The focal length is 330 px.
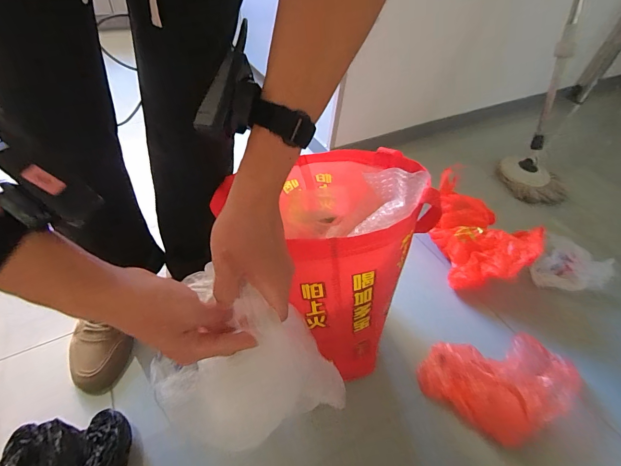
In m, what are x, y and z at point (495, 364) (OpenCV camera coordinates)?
(0.378, 0.269, 0.704)

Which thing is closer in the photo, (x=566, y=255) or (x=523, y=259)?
(x=523, y=259)

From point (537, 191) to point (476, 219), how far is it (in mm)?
427

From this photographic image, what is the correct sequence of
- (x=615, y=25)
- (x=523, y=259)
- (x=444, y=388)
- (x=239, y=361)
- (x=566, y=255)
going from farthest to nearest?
1. (x=615, y=25)
2. (x=566, y=255)
3. (x=523, y=259)
4. (x=444, y=388)
5. (x=239, y=361)

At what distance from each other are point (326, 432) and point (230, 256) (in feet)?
1.673

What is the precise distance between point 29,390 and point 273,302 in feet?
2.287

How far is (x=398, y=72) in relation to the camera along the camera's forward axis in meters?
1.166

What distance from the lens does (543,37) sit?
1125 millimetres

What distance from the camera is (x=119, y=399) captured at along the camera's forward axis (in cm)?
58.9

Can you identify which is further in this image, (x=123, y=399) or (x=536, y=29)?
(x=536, y=29)

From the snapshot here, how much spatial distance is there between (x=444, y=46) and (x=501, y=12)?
16.7cm

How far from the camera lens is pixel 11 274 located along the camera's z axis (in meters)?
0.223

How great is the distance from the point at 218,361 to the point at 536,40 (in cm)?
143.0

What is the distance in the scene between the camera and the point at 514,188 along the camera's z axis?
3.841ft

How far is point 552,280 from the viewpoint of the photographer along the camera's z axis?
908 mm

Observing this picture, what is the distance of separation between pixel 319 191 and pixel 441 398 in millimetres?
467

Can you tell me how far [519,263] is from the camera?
0.744 meters

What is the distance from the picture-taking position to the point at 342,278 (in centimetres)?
43.2

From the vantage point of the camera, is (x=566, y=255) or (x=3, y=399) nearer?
(x=3, y=399)

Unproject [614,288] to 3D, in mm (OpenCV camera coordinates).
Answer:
(879, 158, 1001)

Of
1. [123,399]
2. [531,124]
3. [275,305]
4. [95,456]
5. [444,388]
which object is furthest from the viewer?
[531,124]

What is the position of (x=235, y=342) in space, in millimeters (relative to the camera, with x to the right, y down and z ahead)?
(-71, 103, 313)

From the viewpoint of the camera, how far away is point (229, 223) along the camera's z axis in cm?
26.9
